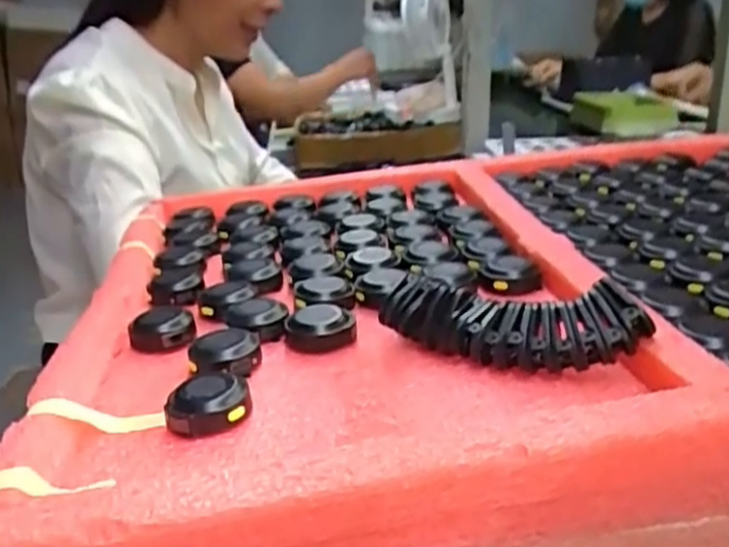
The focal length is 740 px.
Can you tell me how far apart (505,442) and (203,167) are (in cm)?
78.7

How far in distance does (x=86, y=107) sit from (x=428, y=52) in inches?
27.18

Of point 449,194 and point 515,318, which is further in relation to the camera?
point 449,194

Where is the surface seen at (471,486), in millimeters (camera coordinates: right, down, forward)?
(30, 60, 211)

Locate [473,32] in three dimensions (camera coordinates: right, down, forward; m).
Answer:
(0.154, -0.341, 1.052)

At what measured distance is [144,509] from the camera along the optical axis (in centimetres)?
20.1

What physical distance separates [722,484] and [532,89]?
1.818m

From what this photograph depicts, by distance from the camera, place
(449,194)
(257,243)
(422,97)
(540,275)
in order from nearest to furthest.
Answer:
(540,275), (257,243), (449,194), (422,97)

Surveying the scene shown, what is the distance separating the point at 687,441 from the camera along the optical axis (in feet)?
0.712

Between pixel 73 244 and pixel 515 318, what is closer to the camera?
pixel 515 318

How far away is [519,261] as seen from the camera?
367mm

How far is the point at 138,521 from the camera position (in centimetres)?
19.8

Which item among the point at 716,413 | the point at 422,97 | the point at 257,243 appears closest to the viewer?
the point at 716,413

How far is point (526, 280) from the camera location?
1.163ft

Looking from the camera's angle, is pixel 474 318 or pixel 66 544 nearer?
pixel 66 544

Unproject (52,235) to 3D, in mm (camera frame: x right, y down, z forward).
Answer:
(-391, -48, 932)

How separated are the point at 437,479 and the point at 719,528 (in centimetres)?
9.5

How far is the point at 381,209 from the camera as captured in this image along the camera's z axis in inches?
18.31

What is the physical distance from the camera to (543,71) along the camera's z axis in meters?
2.140

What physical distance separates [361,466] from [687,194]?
0.325 metres

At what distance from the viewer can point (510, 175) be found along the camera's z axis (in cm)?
49.7

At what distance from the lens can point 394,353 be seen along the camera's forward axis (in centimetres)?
31.5
